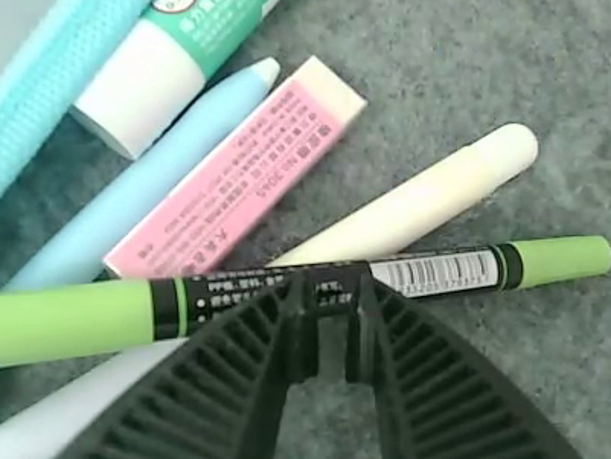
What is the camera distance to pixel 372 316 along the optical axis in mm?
117

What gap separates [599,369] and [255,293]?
8.5cm

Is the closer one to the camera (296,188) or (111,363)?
(111,363)

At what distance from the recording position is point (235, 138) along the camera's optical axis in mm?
141

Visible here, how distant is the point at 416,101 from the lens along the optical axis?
0.527 feet

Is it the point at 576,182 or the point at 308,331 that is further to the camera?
the point at 576,182

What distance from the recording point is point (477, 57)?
16.4cm

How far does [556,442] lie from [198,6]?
10.6 centimetres

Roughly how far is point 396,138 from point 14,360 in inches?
3.53

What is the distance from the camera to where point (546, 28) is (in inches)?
6.57

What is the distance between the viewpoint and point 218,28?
0.472 feet

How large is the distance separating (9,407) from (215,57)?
0.265ft

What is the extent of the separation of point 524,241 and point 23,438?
106 mm

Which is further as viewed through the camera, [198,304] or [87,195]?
[87,195]

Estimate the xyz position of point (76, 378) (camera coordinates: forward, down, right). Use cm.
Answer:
(14.6, 3.0, -4.5)

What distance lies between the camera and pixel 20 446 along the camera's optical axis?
0.130 meters

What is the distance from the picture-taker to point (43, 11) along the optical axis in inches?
6.09

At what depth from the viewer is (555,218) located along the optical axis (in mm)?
160

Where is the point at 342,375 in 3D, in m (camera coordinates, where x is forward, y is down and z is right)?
(0.150, 0.031, 0.008)

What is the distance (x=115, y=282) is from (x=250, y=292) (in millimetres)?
24

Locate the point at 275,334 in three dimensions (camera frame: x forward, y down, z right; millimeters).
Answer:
(113, 17, -5)
